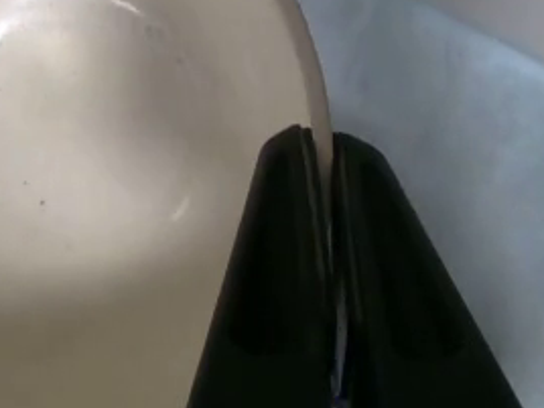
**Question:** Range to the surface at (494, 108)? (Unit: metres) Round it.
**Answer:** 0.63 metres

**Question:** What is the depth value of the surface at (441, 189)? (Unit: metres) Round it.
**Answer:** 0.64 metres

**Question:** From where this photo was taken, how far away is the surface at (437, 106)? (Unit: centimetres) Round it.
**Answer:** 64 centimetres

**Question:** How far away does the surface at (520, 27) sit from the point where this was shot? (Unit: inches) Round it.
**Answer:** 20 inches

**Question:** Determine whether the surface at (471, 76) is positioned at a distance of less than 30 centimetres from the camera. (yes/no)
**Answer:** no

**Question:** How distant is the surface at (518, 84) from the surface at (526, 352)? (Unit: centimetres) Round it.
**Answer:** 26 centimetres

